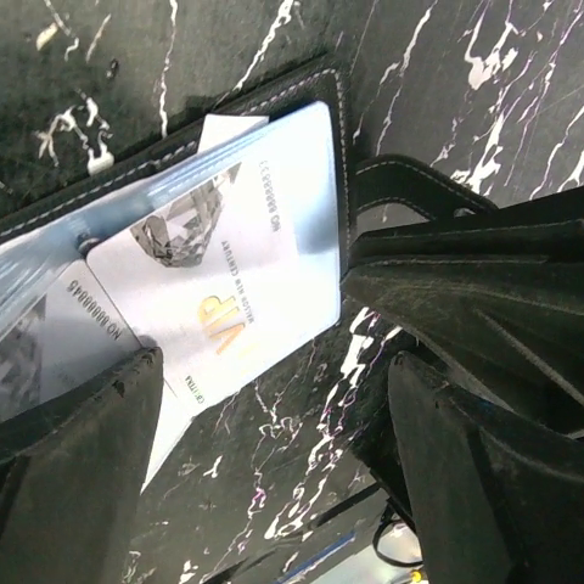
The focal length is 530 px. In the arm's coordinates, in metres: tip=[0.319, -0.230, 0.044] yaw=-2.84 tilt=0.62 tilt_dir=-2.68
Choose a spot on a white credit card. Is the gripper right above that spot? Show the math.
White credit card: at (194, 270)
Where the gripper would land: (232, 314)
Gap right in the picture ≈ -0.010 m
Gap up in the picture ≈ 0.022 m
Picture right, in the arm's axes = (cos(yaw), sin(yaw)) = (cos(-2.84), sin(-2.84)) = (-0.955, -0.297)
Picture up, in the arm's axes = (-sin(yaw), cos(yaw)) = (0.297, -0.955)
Move = gap right · picture right + gap up · picture up = -0.010 · (-0.955, -0.297) + 0.022 · (0.297, -0.955) = (0.016, -0.018) m
New position = tip + move = (0.319, -0.230) + (0.016, -0.018) = (0.335, -0.248) m
Length of the move = √(0.016² + (-0.018)²) = 0.024 m
Lined up (within 0.02 m)? 0.024 ≥ 0.02, so no
